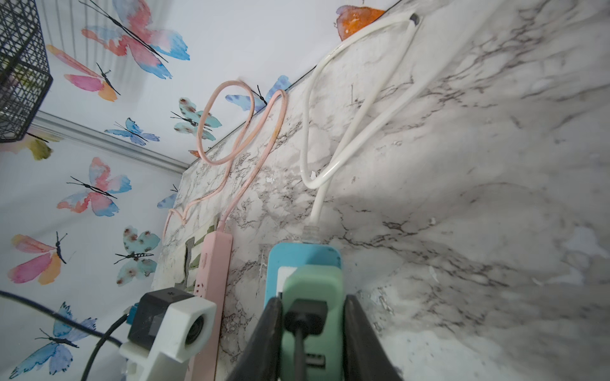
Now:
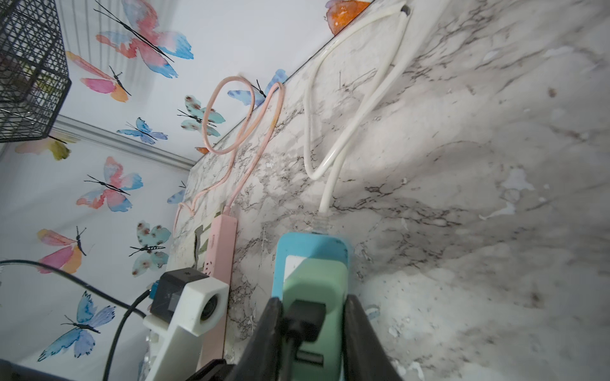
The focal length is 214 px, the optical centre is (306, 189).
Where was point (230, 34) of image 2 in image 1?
[231, 36]
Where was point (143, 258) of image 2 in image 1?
[129, 266]
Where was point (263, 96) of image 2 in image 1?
[264, 103]
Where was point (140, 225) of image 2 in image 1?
[127, 230]
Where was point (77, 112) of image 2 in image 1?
[61, 109]
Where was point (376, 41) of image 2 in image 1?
[395, 54]
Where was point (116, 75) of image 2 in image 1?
[104, 73]
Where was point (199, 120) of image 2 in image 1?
[194, 123]
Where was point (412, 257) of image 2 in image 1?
[444, 316]
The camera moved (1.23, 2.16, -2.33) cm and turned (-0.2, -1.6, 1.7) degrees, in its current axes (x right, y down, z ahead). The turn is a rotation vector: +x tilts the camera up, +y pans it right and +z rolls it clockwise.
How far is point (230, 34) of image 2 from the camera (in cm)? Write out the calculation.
In image 1: (231, 36)
Lens distortion: small, but non-square pixels can throw off triangulation
Depth by eye ≈ 31.7 cm
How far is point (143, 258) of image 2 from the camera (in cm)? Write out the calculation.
In image 1: (129, 266)
Lens distortion: small
Without the rotation = (129, 266) rotated by (0.2, 1.6, -1.7) degrees = (141, 268)
Parallax in y = 268 − 258 = 10 px
Pixels from centre = 268 − 189 = 79 px
Depth = (focal length × move down − pixels from centre × move ahead) / parallax = (214 × 2.16 − 79 × (-2.33)) / 10 = (462.24 − (-184.07)) / 10 = 646.31 / 10 = 64.6 cm
